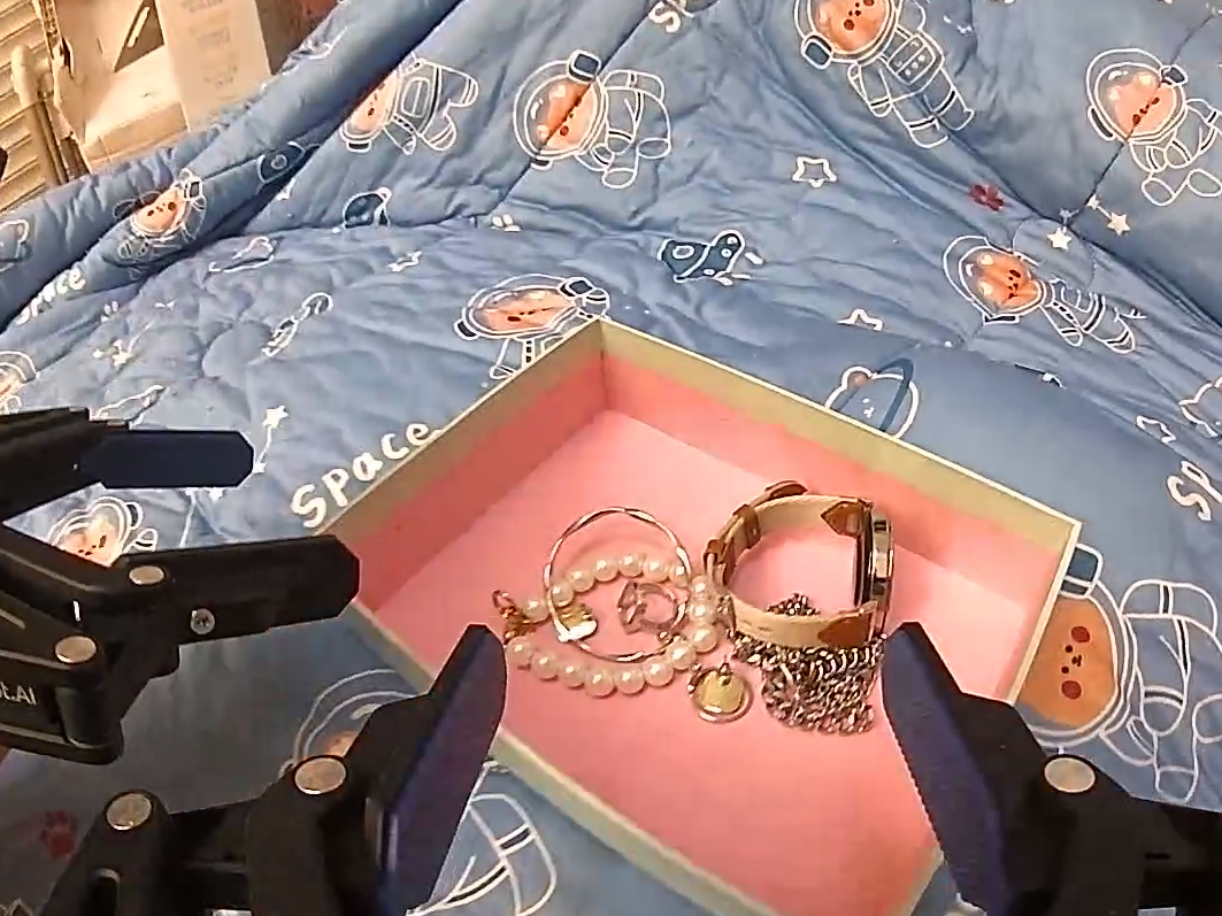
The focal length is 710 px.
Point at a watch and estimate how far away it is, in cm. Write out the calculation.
Position in the image: (784, 508)
Edge pixels: (707, 544), (890, 589)
Size in the image = √((890 − 707)² + (589 − 544)²) = 188 px
Actual size ≈ 6.1 cm
Distance from the camera = focal length × actual size ÷ size in the image = 710 × 6.1 ÷ 188 = 23.0 cm
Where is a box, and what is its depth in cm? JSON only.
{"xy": [804, 840], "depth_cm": 18.1}
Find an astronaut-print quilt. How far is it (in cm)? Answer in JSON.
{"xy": [1109, 238], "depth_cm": 35.7}
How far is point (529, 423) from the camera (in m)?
0.272
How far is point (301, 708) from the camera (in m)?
0.204
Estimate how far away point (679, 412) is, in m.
0.286
